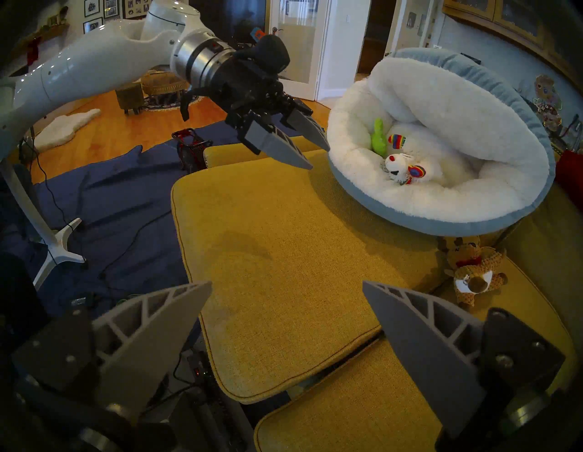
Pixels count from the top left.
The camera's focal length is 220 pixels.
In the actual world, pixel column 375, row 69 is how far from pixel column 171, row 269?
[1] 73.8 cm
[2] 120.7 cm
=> [2]
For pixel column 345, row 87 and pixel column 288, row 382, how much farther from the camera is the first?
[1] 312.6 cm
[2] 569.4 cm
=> [1]
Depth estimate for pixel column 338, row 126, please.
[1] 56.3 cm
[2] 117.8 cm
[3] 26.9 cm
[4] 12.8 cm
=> [1]
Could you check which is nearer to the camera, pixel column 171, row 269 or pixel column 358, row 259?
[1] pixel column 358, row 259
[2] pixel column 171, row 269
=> [1]
